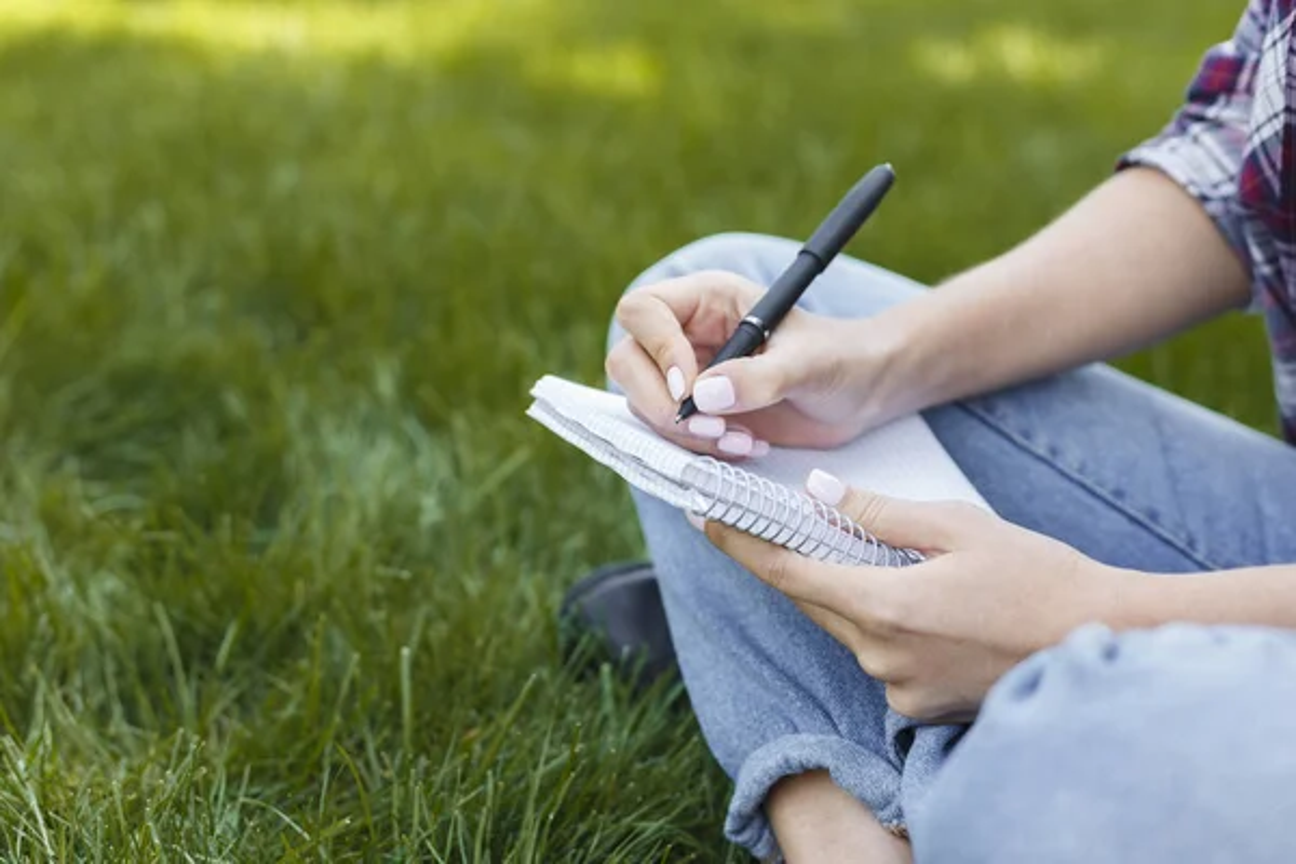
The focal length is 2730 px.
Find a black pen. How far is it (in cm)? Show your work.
Position in the image: (804, 271)
Edge pixels: (677, 422), (891, 167)
Size in the image = √((891 − 677)² + (422 − 167)²) = 333 px
Real size ≈ 14.7 cm
Distance = focal length × real size / size in the image = 2730 × 14.7 / 333 = 120.5 cm
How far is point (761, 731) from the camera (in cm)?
116.0
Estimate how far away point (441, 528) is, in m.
1.519
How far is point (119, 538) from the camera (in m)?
1.485
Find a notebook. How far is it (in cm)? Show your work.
Position in the image: (765, 476)
Edge pixels: (528, 411), (986, 506)
Size in the image = √((986 − 528)² + (506 − 411)²) = 468 px
Real size ≈ 18.8 cm
Distance = focal length × real size / size in the image = 2730 × 18.8 / 468 = 109.7 cm
